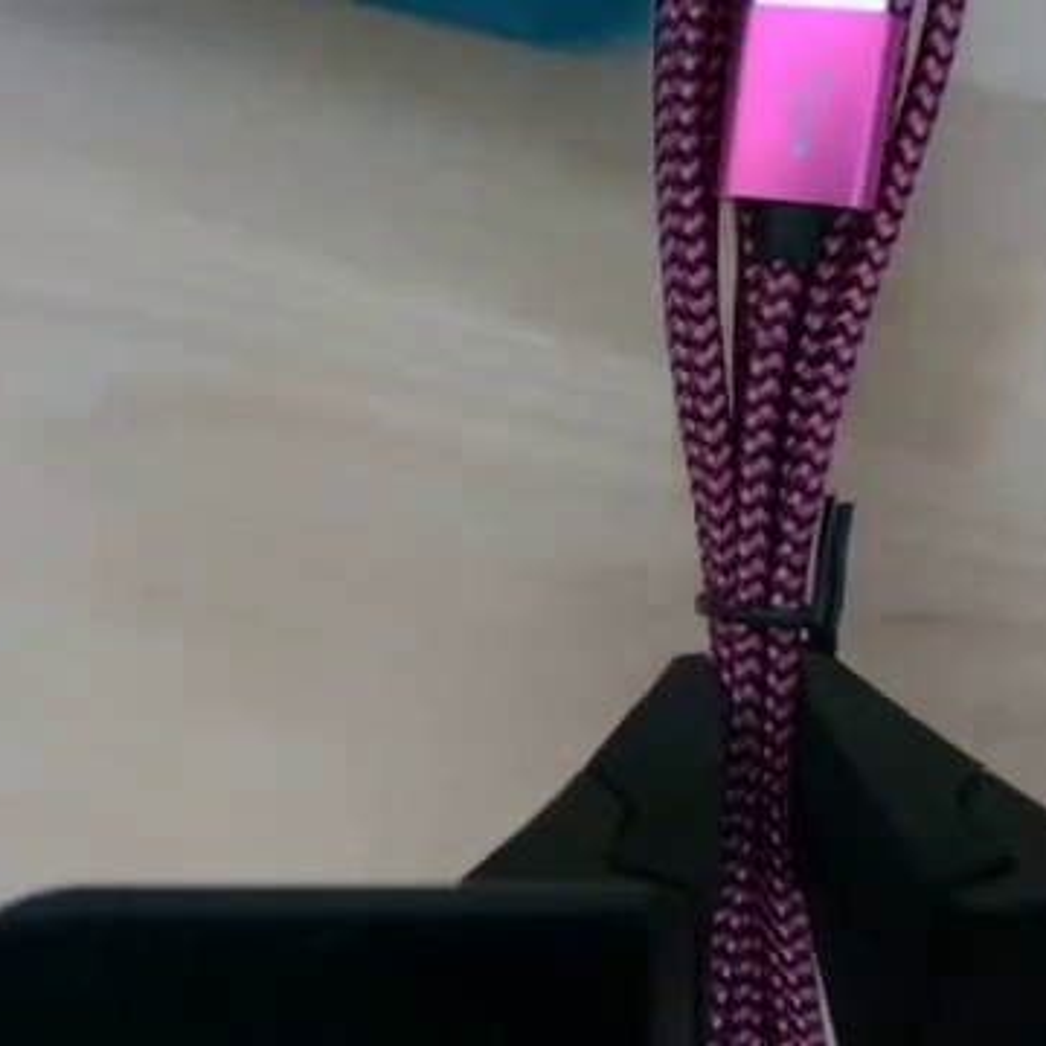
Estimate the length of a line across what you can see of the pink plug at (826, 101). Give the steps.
True size ≈ 1.5 cm
Opposite edges: (733, 88), (888, 111)
Size in pixels = √((888 - 733)² + (111 - 88)²) = 157 px
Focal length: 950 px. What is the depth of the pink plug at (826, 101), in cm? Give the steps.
Depth = focal length × true size / size in pixels = 950 × 1.5 / 157 = 9.1 cm
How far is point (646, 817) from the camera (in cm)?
6.7
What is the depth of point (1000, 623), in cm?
13.0
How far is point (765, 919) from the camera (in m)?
0.094
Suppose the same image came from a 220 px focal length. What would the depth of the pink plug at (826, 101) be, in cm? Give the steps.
Depth = focal length × true size / size in pixels = 220 × 1.5 / 157 = 2.1 cm
